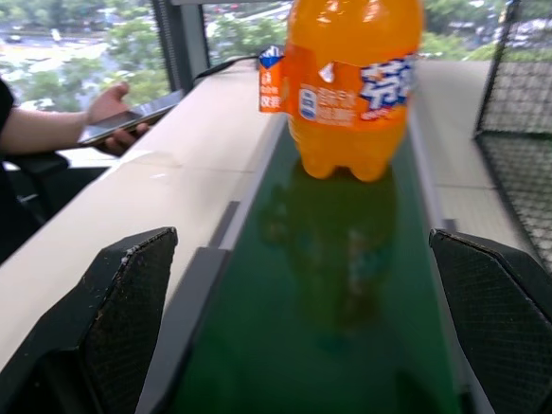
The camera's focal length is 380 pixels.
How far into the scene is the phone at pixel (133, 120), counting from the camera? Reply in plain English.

The depth is 53.9 centimetres.

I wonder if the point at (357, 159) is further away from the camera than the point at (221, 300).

Yes.

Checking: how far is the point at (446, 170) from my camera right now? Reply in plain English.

I'd estimate 32.3 centimetres.

